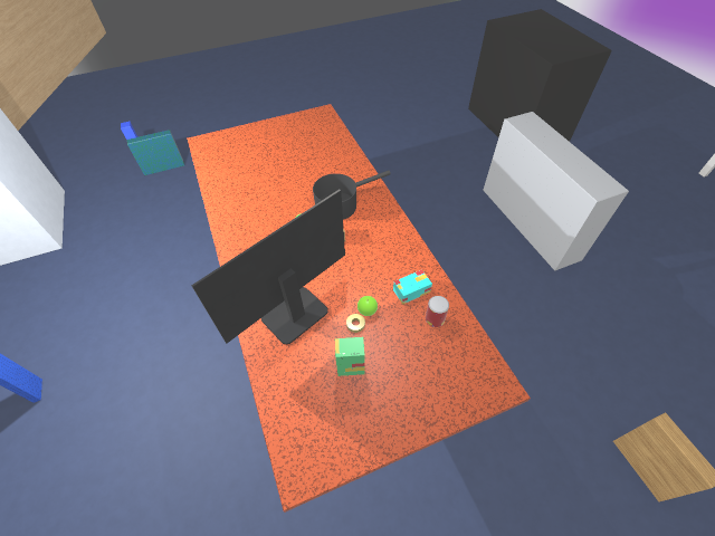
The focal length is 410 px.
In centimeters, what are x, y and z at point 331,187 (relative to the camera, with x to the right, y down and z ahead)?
(-12.6, -39.0, 196.2)

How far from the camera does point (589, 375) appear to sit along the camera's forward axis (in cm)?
236.3

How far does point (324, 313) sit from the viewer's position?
5.149 ft

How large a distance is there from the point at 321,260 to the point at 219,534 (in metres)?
1.458

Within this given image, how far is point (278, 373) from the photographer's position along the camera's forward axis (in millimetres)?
1435

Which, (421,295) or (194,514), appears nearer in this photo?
(421,295)

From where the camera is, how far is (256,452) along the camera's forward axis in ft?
7.025

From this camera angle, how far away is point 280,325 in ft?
5.053

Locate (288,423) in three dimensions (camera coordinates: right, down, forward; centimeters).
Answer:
(-22.4, 50.9, 132.9)

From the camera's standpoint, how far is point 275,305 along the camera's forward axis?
1432mm

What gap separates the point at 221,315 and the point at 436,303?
735 millimetres

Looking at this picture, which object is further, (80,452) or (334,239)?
(80,452)

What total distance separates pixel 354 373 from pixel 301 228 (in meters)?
0.536

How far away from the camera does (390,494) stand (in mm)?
2014

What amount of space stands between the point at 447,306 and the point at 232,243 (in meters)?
0.972

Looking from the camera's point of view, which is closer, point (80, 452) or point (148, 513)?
point (148, 513)

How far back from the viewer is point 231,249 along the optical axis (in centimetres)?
178.6

